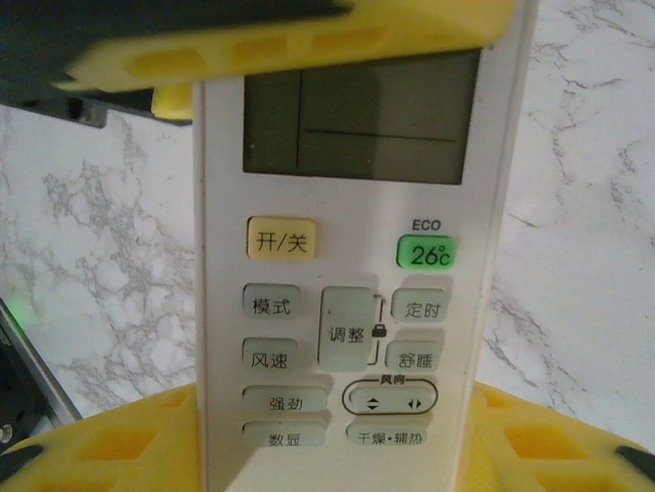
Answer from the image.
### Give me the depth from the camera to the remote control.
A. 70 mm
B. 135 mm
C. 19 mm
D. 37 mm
A. 70 mm

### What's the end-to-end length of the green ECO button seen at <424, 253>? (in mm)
10 mm

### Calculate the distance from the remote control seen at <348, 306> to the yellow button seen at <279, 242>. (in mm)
16 mm

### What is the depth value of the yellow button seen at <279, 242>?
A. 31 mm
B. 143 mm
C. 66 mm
C. 66 mm

